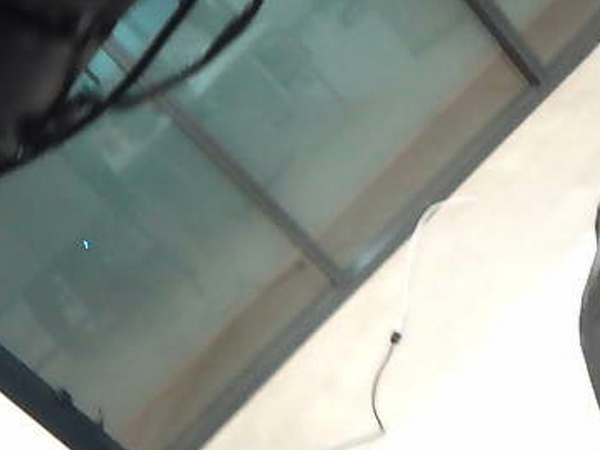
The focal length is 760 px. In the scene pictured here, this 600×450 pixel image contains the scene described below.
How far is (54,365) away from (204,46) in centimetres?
121.8

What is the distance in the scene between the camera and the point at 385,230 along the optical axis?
283.5 cm

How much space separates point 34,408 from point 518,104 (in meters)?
2.324

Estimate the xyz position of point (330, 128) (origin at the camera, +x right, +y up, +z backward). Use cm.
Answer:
(10.9, 34.9, -275.1)

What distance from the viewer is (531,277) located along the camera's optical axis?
2.037 metres

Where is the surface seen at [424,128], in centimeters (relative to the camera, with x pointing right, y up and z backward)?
(46.3, 36.0, -284.0)

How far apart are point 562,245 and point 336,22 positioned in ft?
3.791

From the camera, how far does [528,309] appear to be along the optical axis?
25.90 inches

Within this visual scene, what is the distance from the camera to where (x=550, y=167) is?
241.6cm

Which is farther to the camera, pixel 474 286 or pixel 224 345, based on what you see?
pixel 224 345

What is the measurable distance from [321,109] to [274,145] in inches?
8.36

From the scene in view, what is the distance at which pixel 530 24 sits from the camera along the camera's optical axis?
112.35 inches

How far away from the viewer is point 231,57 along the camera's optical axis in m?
2.632

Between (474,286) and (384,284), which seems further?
(384,284)

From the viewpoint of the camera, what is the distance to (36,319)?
2616 millimetres

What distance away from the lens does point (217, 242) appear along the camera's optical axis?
271.9 centimetres

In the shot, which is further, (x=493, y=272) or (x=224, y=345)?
(x=224, y=345)

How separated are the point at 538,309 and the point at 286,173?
2.118 metres

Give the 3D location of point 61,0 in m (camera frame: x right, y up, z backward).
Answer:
(-0.063, 0.059, -0.201)

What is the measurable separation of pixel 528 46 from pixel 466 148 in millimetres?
443

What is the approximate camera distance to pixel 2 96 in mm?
222
